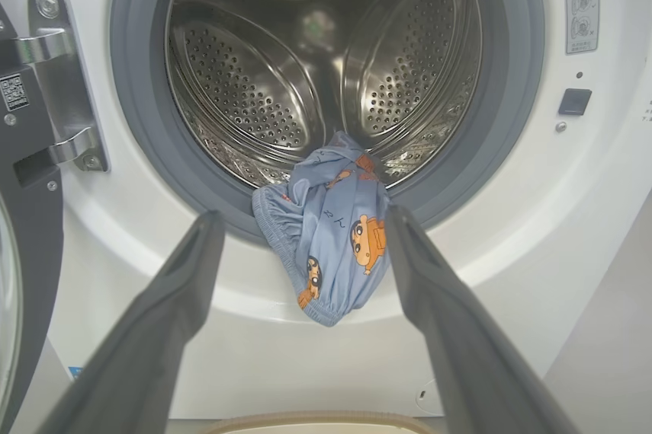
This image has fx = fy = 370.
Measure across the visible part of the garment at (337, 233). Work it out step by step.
Physical size ~ 15.1 cm
Edge pixels: (301, 162), (369, 296)
Size in the image = sqrt((369 - 301)**2 + (296 - 162)**2) = 150 px
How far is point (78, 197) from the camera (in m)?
0.31
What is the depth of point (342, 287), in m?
0.32
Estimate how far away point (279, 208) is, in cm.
34.0
